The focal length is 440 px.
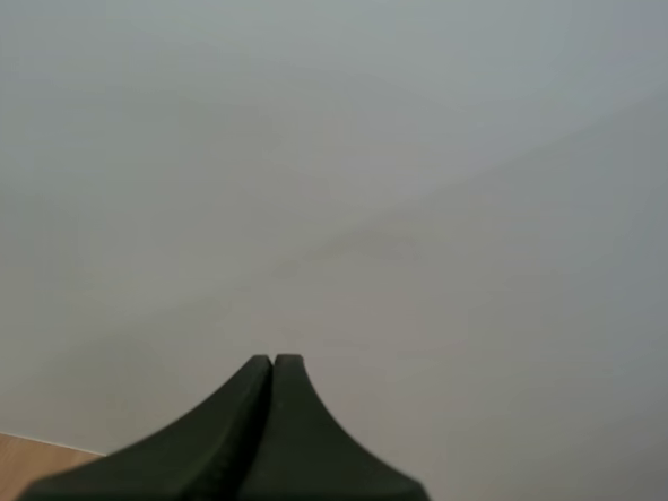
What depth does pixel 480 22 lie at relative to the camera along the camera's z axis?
0.758 feet

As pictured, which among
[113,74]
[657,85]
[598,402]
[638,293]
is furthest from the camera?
[598,402]

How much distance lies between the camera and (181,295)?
0.336m

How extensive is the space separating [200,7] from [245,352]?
247mm

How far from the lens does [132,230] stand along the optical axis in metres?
0.313

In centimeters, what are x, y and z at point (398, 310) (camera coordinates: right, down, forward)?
(4.7, 4.4, 32.1)

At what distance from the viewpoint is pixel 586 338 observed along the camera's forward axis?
0.316 metres

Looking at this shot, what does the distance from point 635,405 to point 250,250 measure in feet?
1.044

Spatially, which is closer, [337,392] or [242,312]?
[242,312]

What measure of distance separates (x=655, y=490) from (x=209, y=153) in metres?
0.459

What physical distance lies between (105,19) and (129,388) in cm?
30.3

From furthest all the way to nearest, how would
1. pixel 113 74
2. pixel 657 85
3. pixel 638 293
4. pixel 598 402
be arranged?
pixel 598 402 → pixel 638 293 → pixel 113 74 → pixel 657 85

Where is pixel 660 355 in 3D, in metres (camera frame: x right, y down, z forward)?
(0.235, 0.076, 0.316)

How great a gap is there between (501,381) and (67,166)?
35.5 centimetres

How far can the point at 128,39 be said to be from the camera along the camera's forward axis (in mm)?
252

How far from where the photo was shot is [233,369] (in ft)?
1.204

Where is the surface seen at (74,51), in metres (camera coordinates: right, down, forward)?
(-0.156, -0.119, 0.258)

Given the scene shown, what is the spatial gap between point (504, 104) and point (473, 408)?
0.240 m

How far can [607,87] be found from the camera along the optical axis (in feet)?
0.788

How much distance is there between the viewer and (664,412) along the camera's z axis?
340 mm

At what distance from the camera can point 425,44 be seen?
23.8cm

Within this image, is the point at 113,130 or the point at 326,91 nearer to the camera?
the point at 326,91
